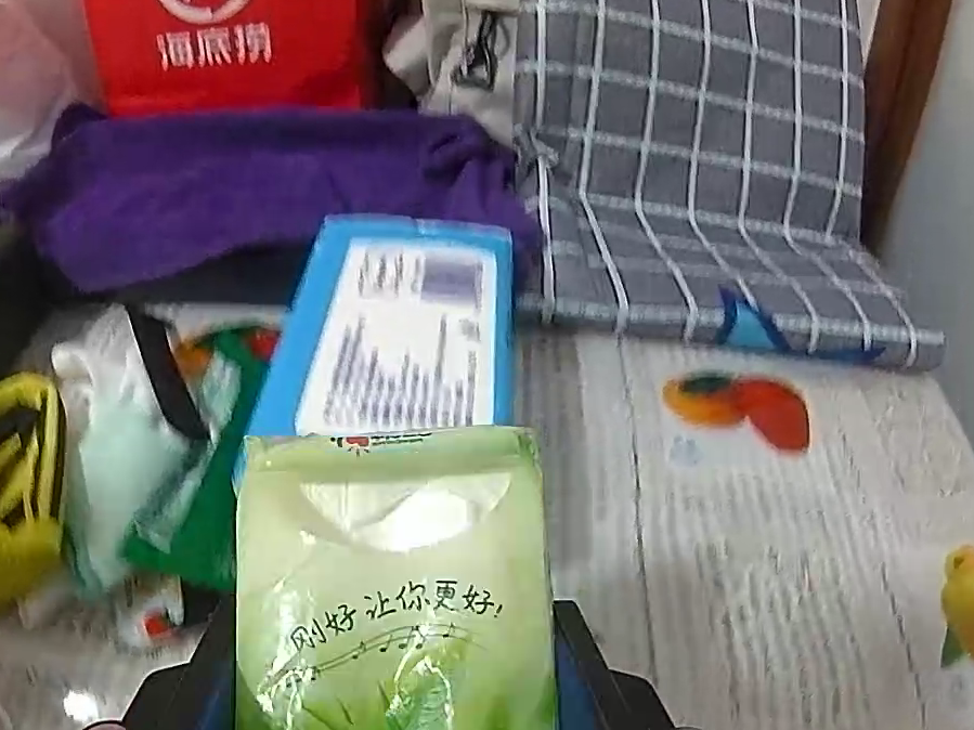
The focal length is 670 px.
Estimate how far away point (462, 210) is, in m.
0.362
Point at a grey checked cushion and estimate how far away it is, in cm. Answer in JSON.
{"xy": [677, 130], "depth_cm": 38.1}
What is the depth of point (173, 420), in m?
0.258
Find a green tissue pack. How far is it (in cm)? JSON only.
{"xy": [395, 652], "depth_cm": 9.5}
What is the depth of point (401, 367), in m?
0.233
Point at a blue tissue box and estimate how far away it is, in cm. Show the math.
Position in the image: (395, 335)
Edges: (284, 325), (514, 328)
Apparent size = √((514 - 284)² + (328 - 325)²) = 230 px
True size ≈ 8.8 cm
Depth = focal length × true size / apparent size = 670 × 8.8 / 230 = 25.6 cm
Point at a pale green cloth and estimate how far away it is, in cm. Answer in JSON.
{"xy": [125, 468], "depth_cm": 24.4}
